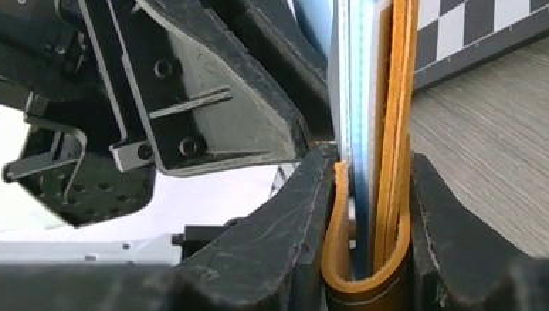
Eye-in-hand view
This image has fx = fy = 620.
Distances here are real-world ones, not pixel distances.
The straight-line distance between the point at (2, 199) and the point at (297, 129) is 258 millimetres.
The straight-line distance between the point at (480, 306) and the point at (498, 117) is 366 millimetres.
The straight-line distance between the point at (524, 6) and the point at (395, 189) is 278 millimetres.
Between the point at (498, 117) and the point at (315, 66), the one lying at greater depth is the point at (498, 117).
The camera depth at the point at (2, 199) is 378 millimetres.
